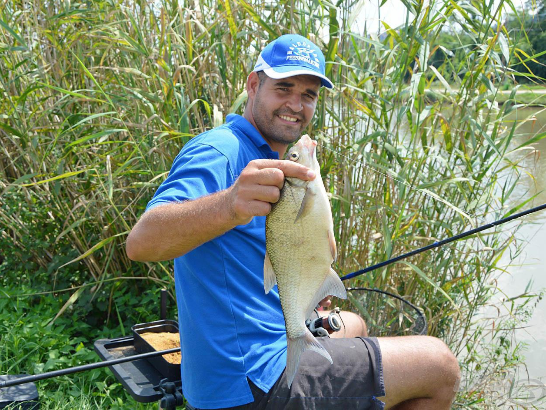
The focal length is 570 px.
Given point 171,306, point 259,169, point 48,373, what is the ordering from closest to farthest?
point 259,169 → point 48,373 → point 171,306

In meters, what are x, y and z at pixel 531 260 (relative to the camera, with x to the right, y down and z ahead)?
(2.24, 0.48, 4.95)

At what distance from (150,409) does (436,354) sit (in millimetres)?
1605

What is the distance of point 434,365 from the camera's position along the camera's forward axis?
2145 millimetres

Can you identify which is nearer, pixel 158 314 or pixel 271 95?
pixel 271 95

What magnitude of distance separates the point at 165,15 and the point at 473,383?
2.88 m

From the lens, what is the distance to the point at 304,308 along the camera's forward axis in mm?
1691

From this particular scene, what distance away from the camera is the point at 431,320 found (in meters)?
3.24

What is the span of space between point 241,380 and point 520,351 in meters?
2.89

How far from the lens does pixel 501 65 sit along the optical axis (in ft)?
9.39

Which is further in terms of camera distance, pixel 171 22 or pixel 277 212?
pixel 171 22

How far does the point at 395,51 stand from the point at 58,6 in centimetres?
225

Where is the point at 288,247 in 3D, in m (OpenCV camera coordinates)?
(0.04, 0.12, 1.59)

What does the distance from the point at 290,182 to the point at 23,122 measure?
2.64m

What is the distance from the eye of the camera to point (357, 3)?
2.93 meters

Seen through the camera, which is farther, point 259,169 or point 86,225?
point 86,225

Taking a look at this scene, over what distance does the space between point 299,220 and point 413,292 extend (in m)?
1.95

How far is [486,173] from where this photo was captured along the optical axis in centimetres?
337

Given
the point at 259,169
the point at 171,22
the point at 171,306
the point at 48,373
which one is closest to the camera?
the point at 259,169

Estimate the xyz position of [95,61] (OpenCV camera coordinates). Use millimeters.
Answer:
(-1200, -971, 3857)

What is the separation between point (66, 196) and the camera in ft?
12.7

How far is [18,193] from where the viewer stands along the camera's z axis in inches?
150

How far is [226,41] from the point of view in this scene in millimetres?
3230
